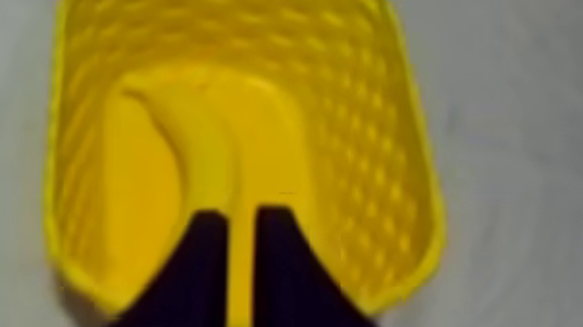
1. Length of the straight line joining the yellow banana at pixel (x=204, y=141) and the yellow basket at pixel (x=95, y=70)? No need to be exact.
It comes to 8 cm.
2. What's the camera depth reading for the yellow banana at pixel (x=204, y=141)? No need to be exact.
About 44 cm.
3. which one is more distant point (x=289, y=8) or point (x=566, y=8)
Point (x=566, y=8) is further away.
